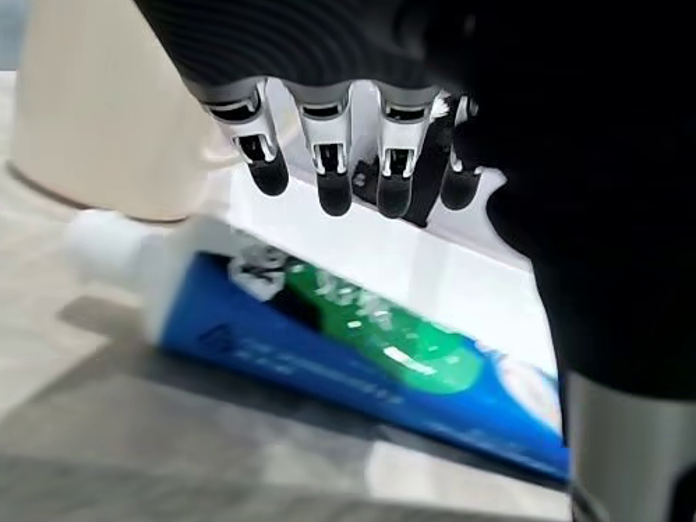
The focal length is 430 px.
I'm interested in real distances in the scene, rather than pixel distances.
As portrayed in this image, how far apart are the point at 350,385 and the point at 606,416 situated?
0.098 meters

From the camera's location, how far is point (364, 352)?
15.6cm

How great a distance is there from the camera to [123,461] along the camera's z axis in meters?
0.114

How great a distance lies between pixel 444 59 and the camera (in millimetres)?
61

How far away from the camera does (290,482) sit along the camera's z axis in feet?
0.418

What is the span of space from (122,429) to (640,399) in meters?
0.124

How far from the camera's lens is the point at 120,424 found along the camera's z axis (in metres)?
0.122

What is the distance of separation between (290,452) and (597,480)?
91mm

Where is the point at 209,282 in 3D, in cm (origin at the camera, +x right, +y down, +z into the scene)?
(-5.0, 0.8, 15.7)

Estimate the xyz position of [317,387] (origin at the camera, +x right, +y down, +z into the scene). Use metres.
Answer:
(-0.011, 0.046, 0.154)

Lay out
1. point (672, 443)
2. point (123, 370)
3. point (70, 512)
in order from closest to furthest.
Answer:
point (672, 443) → point (70, 512) → point (123, 370)

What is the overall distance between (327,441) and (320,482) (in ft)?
0.050

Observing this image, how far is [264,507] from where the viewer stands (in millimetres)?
119

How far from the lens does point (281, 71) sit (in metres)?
0.083

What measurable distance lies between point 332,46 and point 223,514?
114 millimetres

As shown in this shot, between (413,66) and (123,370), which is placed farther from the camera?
(123,370)

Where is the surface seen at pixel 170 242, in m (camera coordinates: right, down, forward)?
(-0.064, -0.007, 0.160)

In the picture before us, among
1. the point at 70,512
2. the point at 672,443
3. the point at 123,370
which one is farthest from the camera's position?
the point at 123,370

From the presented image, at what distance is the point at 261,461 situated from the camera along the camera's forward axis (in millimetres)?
129

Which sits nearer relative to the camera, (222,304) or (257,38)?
(257,38)

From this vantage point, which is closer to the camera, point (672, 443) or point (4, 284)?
point (672, 443)

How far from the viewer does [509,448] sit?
17.8 centimetres

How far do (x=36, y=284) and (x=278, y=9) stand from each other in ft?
0.446
